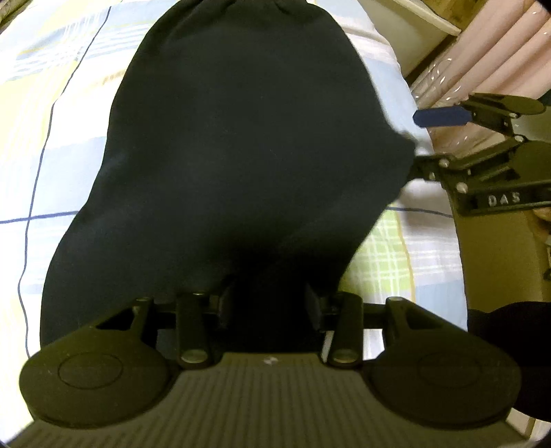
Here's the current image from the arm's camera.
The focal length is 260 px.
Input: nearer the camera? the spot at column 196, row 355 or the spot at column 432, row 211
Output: spot at column 196, row 355
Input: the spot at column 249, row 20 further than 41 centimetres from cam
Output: No
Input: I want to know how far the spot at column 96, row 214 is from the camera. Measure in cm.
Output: 14.8
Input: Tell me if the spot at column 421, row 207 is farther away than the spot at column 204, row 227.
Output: Yes
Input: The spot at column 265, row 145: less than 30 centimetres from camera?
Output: Yes
